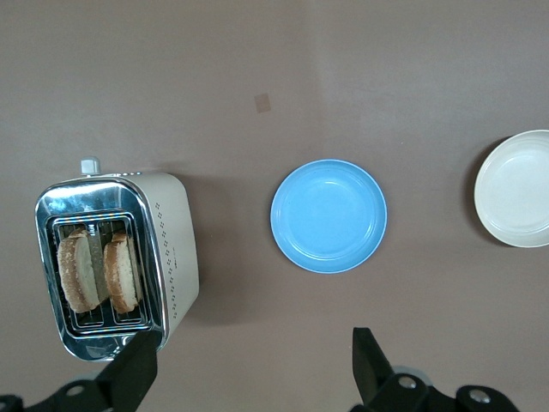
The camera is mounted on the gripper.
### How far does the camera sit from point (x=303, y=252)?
59.4 cm

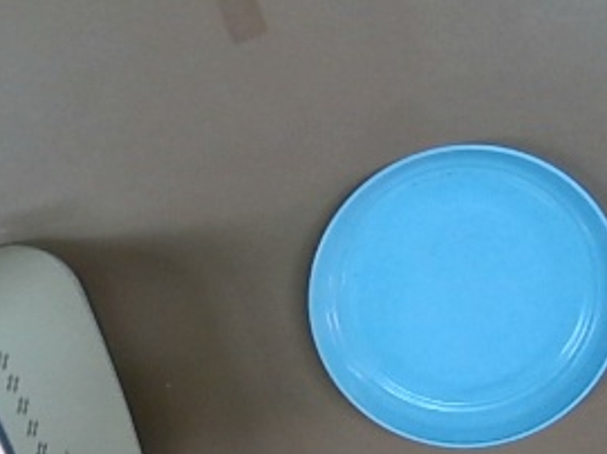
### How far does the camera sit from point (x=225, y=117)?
56.3 cm

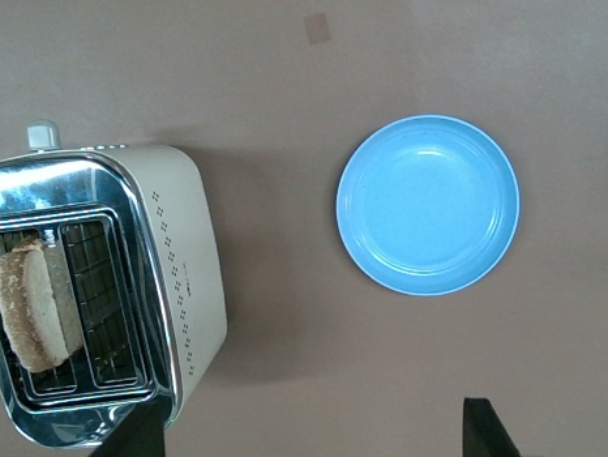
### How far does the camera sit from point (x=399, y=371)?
60.4 cm

